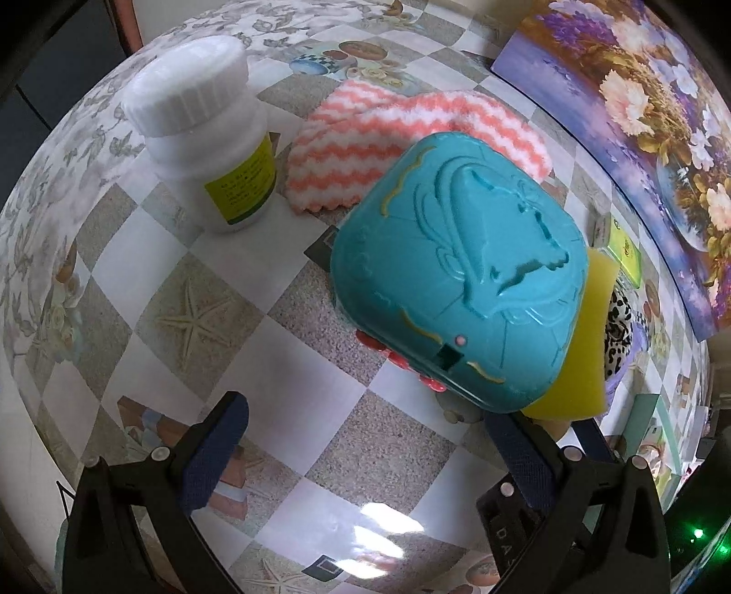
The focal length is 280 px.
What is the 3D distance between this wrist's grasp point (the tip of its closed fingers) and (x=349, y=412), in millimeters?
24

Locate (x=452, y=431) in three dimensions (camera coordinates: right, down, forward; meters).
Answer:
(0.053, 0.070, 0.150)

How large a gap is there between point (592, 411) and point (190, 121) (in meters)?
0.211

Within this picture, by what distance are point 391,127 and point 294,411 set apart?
0.171 m

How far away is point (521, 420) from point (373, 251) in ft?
0.255

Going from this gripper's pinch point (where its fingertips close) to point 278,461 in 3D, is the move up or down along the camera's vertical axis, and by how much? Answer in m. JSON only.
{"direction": "down", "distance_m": 0.046}

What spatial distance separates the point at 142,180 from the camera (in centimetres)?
14.5

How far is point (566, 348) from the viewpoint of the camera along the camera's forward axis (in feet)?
0.241

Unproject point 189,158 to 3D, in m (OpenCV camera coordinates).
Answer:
(-0.068, -0.060, 0.081)

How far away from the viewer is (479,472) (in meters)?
0.148

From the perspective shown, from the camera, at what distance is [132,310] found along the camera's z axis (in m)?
0.132

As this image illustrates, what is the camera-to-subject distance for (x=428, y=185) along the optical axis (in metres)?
0.072

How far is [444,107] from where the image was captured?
130 mm

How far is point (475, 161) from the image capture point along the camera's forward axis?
7.5cm

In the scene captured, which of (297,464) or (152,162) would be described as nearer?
(152,162)

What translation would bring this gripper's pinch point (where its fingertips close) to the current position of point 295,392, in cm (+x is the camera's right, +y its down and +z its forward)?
(-3.6, 0.7, 1.1)

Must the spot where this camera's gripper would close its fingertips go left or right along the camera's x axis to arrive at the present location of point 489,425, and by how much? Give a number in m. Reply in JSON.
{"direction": "right", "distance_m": 0.052}

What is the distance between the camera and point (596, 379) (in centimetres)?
9.6

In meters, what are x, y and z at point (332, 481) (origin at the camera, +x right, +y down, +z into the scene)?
(-0.017, 0.093, 0.136)

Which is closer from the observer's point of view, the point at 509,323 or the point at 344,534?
the point at 509,323

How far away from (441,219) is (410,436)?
121 mm

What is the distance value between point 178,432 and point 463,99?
25.9 cm

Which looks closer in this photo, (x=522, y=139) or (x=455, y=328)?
(x=455, y=328)

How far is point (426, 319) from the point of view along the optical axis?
67 mm

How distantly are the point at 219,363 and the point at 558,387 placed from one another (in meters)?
0.173
